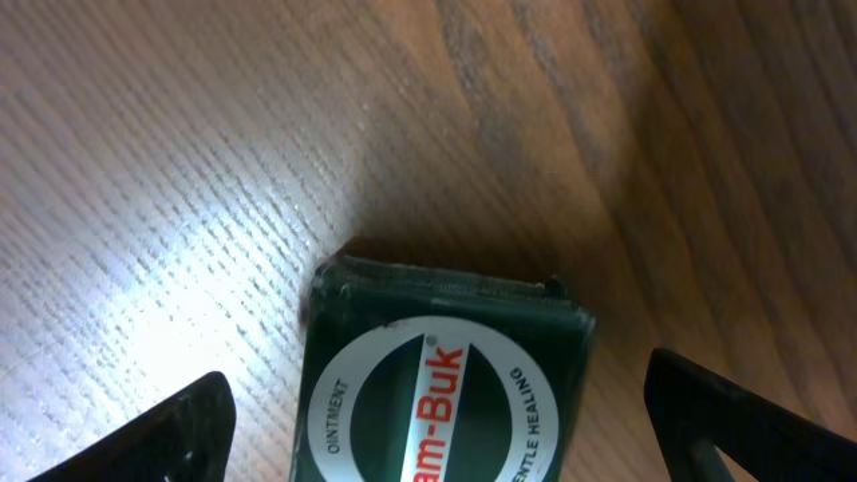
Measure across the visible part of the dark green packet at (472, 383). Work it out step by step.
True size: about 6.0 cm
Opposite edges: (305, 366), (579, 395)
Apparent size = sqrt((579 - 305)^2 + (395 - 366)^2) = 276 px
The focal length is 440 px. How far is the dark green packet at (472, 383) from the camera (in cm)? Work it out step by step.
Distance = focal length * true size / apparent size = 440 * 6.0 / 276 = 9.6 cm
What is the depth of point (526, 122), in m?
0.108
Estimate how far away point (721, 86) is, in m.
0.107
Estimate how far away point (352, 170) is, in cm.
11.1
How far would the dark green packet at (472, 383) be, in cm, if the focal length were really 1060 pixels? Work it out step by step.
Distance = focal length * true size / apparent size = 1060 * 6.0 / 276 = 23.0 cm
